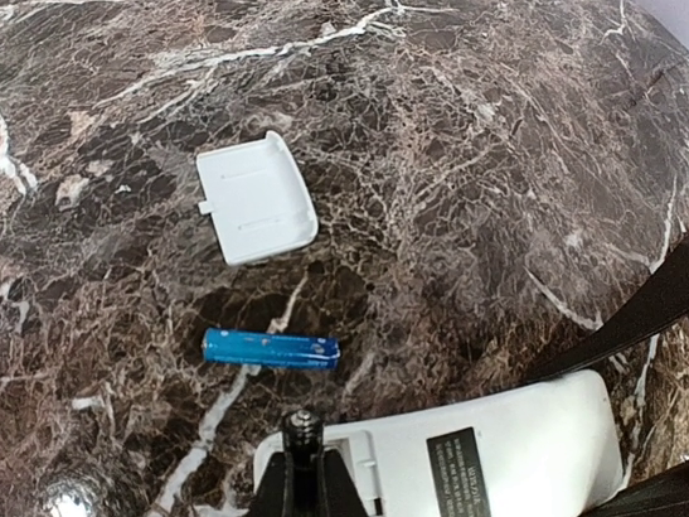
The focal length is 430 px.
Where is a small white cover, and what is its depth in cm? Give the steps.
Pixel: (258, 202)
Edges: (212, 214), (303, 182)
Size in the image = sqrt((303 - 212)^2 + (214 - 182)^2) = 96 px
True size: about 3.6 cm
Depth = focal length * true size / size in the image = 430 * 3.6 / 96 = 16.1 cm
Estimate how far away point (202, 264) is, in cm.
15.1
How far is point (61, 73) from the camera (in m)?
0.182
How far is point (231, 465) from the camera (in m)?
0.122
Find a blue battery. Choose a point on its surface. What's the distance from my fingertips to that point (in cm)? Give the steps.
Where the fingertips would meet: pixel (307, 468), depth: about 9.2 cm
Blue battery: pixel (224, 344), depth: about 13.0 cm
Ahead = object depth - fingertip depth = 13.0 - 9.2 = 3.8 cm
Right of the fingertips: about -2.5 cm
Down from the fingertips: about -2.1 cm
Distance = sqrt(ahead^2 + right^2 + down^2) = sqrt(3.8^2 + (-2.5)^2 + (-2.1)^2) = 5.0 cm
